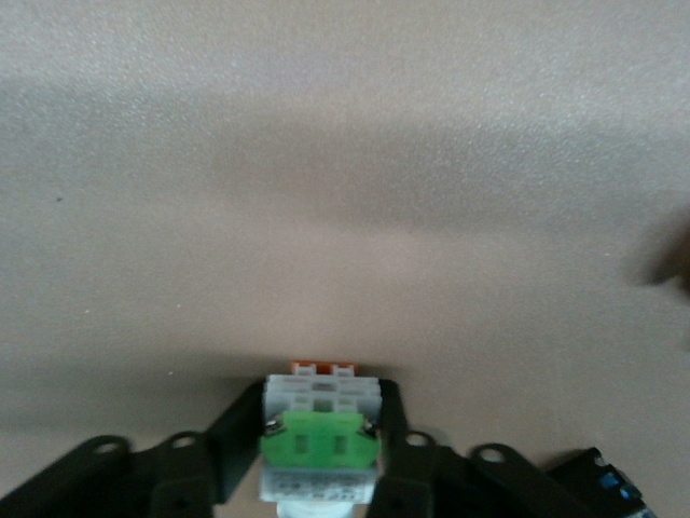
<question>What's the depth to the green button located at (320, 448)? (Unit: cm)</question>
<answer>12.8 cm</answer>
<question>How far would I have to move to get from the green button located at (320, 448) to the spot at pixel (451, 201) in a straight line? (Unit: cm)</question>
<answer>8.7 cm</answer>
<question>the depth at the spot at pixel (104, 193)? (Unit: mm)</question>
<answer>128 mm</answer>
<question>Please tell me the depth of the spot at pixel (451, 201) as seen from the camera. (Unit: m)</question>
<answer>0.134 m</answer>
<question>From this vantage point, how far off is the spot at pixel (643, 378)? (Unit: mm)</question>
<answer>160 mm</answer>
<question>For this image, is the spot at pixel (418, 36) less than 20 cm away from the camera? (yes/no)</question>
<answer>Yes</answer>
